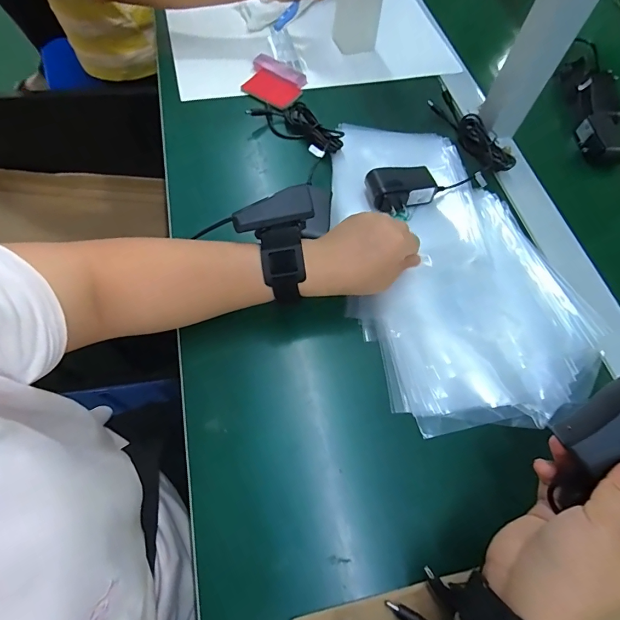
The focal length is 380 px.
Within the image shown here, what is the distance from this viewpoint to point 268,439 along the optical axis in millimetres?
372

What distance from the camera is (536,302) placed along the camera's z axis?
38.8 centimetres

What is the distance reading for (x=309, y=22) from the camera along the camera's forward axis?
24.31 inches

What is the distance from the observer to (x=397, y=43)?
1.914 ft

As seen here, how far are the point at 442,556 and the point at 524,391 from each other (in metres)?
0.160

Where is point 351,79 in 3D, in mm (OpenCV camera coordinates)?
(61, -337, 557)

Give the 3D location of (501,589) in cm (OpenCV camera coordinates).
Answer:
(10.9, 15.8, 21.6)

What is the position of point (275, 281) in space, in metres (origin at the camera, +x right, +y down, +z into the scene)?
(-0.029, -0.024, 0.321)

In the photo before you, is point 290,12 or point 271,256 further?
point 290,12

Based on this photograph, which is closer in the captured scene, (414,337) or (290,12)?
(414,337)

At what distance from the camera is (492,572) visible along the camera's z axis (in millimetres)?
227

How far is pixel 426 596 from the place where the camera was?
0.278 metres

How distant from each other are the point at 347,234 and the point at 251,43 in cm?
44.8

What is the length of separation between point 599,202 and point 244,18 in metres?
0.746

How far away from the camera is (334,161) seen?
471 mm

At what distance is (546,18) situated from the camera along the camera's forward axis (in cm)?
40.6

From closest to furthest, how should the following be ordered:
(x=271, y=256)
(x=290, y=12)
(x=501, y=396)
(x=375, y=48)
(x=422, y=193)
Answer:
1. (x=271, y=256)
2. (x=501, y=396)
3. (x=422, y=193)
4. (x=290, y=12)
5. (x=375, y=48)

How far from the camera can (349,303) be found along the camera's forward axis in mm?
381

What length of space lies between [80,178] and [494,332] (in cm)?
81.6

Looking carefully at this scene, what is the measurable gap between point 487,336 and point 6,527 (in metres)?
0.369

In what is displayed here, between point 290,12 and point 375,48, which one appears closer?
point 290,12

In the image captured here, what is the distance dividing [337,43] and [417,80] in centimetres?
14.9

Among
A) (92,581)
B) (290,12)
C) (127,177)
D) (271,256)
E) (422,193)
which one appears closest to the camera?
(92,581)
